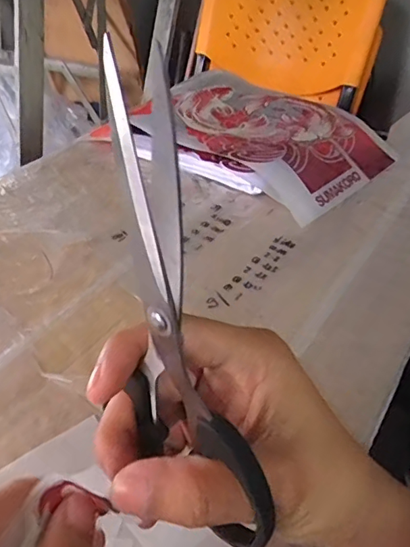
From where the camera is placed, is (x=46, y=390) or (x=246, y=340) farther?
(x=46, y=390)

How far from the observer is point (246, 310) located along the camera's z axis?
1.622ft

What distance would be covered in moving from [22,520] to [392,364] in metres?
0.359

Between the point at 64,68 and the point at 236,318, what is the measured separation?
1274mm

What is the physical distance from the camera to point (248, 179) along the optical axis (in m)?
0.636

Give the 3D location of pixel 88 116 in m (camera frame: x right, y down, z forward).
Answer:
(-0.350, -0.472, 1.462)

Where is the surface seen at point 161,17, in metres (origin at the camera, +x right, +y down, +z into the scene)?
(-0.118, -0.702, 1.327)

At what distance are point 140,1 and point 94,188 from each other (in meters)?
1.299

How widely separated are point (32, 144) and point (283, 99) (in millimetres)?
723

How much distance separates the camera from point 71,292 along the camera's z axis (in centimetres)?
50.2

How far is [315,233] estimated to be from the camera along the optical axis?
59.4 centimetres

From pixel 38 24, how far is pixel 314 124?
0.824 m

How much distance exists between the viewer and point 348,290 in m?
0.516

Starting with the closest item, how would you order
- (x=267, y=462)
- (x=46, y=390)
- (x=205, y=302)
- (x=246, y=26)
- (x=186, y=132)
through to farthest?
(x=267, y=462) → (x=46, y=390) → (x=205, y=302) → (x=186, y=132) → (x=246, y=26)

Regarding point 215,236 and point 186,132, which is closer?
point 215,236

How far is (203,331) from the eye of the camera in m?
0.200

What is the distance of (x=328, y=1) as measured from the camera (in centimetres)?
122.4

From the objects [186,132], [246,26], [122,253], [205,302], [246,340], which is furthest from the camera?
[246,26]

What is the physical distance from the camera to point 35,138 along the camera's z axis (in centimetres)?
124.4

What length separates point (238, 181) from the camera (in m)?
0.654

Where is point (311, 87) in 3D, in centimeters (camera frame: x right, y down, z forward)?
(28.2, -49.6, 132.5)

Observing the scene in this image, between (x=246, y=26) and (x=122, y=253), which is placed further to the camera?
(x=246, y=26)

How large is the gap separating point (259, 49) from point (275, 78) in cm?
9.1
